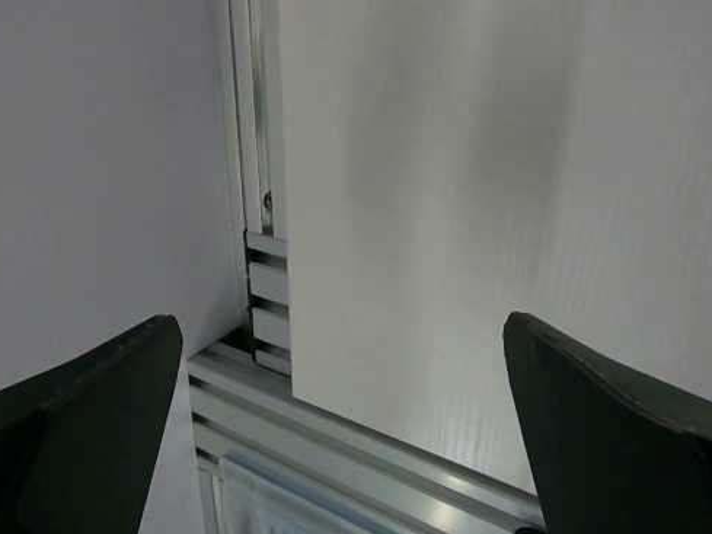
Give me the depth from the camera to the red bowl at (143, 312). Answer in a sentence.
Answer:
I don't see the red bowl anywhere in the frame.
